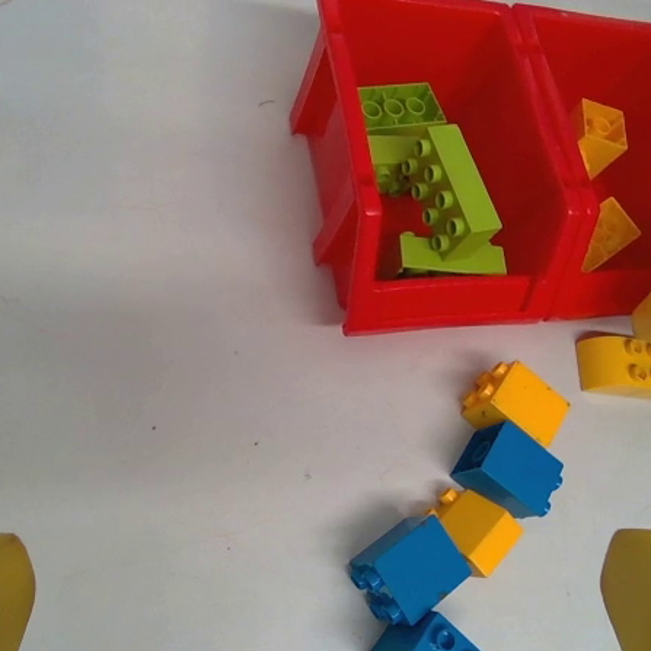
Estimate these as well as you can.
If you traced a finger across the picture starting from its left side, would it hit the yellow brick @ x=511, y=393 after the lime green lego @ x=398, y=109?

yes

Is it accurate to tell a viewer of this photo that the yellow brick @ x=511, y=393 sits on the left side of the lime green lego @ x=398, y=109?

no

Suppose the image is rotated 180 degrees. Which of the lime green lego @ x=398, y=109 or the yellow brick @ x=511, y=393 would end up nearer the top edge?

the yellow brick

